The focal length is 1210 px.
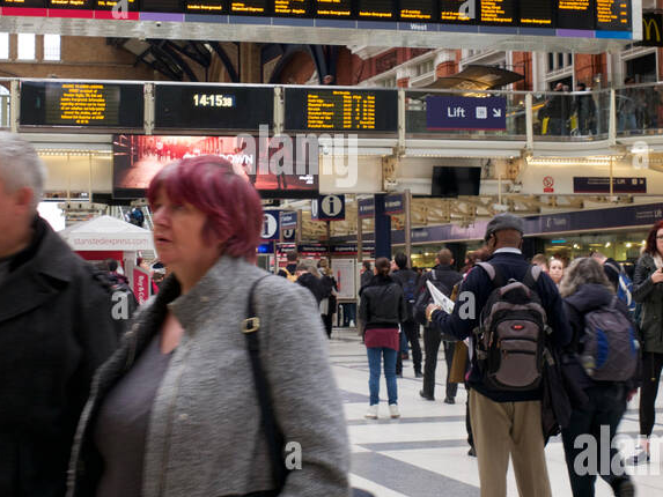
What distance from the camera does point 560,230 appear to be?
35562 millimetres

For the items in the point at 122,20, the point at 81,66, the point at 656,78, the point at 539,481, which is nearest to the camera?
the point at 539,481

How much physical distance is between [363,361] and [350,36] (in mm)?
5805

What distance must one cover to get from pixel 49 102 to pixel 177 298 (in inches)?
701

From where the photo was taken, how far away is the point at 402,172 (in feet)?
75.2

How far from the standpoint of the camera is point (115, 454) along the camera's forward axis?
2543 mm

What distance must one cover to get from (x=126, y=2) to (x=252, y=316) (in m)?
17.6

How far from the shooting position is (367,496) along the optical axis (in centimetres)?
275

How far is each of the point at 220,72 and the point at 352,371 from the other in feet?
124

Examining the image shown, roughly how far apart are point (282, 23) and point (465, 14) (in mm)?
3244

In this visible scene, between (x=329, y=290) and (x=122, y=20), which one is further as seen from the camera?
(x=329, y=290)

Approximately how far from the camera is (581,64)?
31.9m

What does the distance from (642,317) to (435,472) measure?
197 centimetres

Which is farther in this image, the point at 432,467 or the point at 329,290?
the point at 329,290

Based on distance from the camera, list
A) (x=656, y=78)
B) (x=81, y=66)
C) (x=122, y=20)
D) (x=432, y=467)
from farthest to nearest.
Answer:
(x=81, y=66), (x=656, y=78), (x=122, y=20), (x=432, y=467)

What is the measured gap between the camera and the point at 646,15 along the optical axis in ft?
90.0

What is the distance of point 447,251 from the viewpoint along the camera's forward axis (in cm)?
1587

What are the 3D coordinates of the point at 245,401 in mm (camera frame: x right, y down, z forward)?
(-176, 314, 2497)

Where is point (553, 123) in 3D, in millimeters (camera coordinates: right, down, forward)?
(4213, -2389, 23136)

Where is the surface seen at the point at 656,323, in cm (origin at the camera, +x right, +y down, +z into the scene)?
(243, 56, 919)

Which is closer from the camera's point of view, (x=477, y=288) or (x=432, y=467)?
(x=477, y=288)

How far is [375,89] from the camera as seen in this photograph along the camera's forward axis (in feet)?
71.1

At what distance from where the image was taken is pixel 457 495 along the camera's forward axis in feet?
27.3
